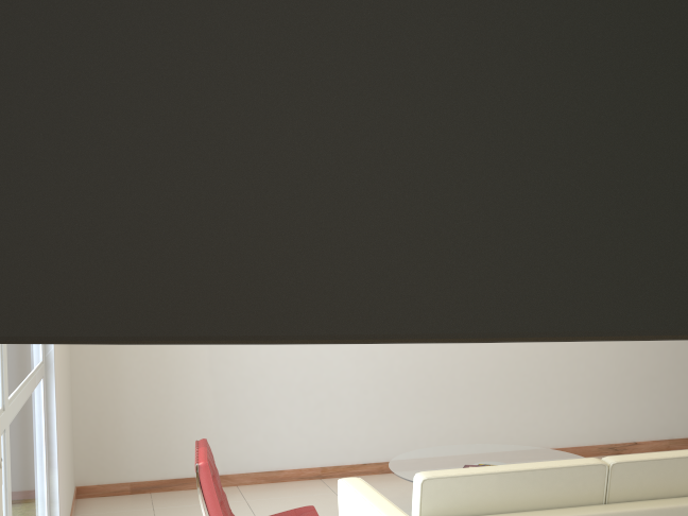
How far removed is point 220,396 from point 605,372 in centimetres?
342

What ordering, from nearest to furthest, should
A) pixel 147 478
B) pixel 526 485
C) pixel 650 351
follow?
pixel 526 485
pixel 147 478
pixel 650 351

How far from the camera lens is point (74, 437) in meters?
7.37

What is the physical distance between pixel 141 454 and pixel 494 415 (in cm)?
301

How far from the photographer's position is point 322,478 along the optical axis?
25.7 feet

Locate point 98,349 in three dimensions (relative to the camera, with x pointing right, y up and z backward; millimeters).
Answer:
(-1968, -739, -7427)

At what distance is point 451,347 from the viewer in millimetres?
8146

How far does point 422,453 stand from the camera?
6.70 m

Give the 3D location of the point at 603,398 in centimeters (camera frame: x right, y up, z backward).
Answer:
(228, -124, -848)

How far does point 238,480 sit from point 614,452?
10.9ft

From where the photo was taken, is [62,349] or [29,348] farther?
[62,349]

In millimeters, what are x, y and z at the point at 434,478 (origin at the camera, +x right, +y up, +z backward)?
(342, -839, -3618)

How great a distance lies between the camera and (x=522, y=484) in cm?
372

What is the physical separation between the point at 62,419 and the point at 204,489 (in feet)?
5.67

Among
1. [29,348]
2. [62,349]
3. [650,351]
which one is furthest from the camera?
[650,351]

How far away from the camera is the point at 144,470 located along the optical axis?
7494mm

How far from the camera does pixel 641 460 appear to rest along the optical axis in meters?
3.83

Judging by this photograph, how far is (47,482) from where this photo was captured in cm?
524

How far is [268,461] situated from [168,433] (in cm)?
85

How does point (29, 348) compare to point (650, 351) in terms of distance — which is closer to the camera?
point (29, 348)

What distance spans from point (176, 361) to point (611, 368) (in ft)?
12.6

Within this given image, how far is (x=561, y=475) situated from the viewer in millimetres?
3754

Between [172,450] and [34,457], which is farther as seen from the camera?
[172,450]
